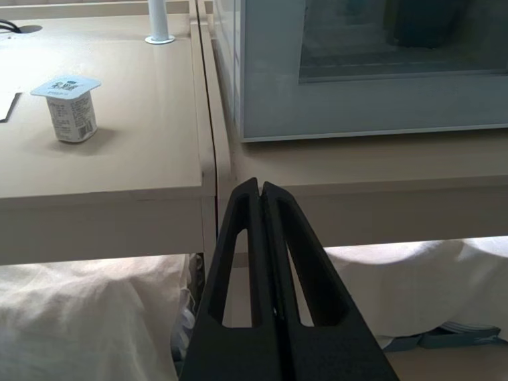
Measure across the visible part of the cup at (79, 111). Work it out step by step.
Real size: about 7.7 cm
Edges: (59, 76), (92, 135)
Apparent size = sqrt((92 - 59)^2 + (135 - 76)^2) = 68 px
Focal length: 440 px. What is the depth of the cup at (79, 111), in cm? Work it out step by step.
Distance = focal length * real size / apparent size = 440 * 7.7 / 68 = 49.8 cm
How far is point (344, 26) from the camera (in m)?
0.437
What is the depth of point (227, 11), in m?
0.502
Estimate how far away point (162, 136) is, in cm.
53.8
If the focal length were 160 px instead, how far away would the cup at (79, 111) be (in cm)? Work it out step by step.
Distance = focal length * real size / apparent size = 160 * 7.7 / 68 = 18.1 cm
